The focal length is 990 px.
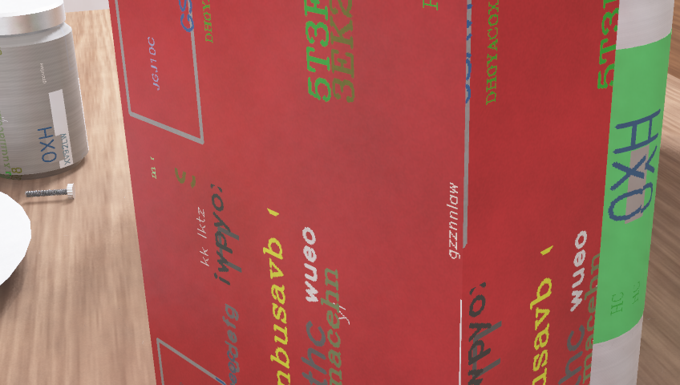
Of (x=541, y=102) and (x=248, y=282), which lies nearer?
(x=541, y=102)

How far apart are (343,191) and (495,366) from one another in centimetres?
6.2

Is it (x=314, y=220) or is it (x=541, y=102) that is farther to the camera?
(x=314, y=220)

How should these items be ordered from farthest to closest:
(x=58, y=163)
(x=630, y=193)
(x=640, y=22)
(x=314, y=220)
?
(x=58, y=163) > (x=630, y=193) > (x=640, y=22) > (x=314, y=220)

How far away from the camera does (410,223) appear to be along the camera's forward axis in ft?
0.827

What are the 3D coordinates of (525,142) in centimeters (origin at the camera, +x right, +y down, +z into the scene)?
(4.6, -1.3, 24.7)

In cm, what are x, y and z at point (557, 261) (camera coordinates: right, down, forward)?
(6.0, 1.9, 27.3)

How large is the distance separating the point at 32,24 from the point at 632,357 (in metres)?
0.408

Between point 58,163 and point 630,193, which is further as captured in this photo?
point 58,163

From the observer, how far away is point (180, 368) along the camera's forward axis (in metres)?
0.372

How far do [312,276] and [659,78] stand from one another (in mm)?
139

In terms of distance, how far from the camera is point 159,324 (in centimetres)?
37.4

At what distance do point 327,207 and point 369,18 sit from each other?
0.194 ft

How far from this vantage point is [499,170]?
0.242 metres

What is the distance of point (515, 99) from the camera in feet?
0.784

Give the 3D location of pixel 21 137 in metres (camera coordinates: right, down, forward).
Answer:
(-0.200, -0.034, 0.621)

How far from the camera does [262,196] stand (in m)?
0.298

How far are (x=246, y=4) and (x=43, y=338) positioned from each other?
0.242m

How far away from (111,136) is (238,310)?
41.1cm

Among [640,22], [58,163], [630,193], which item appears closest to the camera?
[640,22]

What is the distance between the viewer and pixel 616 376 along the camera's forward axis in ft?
1.223

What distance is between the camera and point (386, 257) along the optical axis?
26.3 centimetres

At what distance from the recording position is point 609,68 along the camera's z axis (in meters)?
0.264
